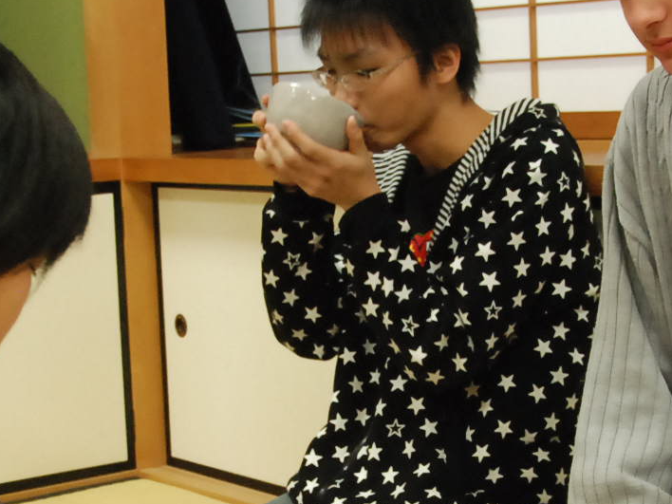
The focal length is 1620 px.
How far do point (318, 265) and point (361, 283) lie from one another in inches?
10.2

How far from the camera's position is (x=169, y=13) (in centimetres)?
398

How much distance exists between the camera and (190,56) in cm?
395

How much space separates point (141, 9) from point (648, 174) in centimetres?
203

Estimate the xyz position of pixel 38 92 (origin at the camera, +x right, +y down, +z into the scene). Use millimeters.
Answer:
(-207, -110, 1143)

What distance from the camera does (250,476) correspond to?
3.56 m

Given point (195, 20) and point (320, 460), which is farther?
point (195, 20)

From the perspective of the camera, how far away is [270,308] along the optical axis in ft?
8.83

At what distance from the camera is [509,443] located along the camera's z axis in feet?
7.98

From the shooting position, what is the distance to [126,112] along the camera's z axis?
3.80m

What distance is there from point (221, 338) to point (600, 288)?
1473 mm

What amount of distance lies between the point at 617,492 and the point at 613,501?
13mm

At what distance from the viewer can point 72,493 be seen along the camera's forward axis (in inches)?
145

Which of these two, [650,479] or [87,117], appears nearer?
[650,479]

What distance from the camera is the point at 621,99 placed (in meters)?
3.27

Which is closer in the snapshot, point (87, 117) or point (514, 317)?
point (514, 317)

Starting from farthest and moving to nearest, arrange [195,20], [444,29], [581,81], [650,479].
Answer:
1. [195,20]
2. [581,81]
3. [444,29]
4. [650,479]

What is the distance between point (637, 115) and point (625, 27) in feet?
4.02

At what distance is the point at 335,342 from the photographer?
8.69 ft

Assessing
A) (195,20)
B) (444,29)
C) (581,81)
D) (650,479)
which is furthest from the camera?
(195,20)

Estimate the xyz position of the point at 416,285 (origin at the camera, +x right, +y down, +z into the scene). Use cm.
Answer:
(12, 5, 233)

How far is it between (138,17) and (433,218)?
61.0 inches

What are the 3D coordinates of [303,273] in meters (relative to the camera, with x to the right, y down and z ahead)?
(-0.05, 0.04, 2.63)
